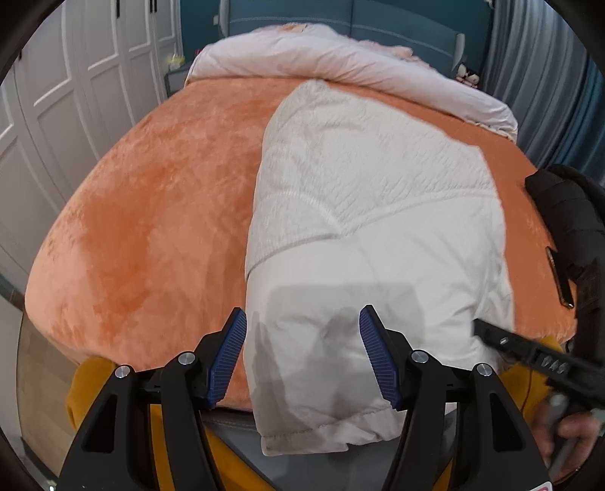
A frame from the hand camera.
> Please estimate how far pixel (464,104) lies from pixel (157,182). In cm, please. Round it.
122 cm or so.
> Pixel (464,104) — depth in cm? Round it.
Somewhere near 73 cm.
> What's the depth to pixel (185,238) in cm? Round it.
It's about 27 cm away.
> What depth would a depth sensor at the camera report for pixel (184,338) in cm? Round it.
I'd estimate 20 cm.
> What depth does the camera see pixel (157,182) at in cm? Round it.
Roughly 34 cm from the viewpoint.
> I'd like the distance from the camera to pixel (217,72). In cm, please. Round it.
76 cm.
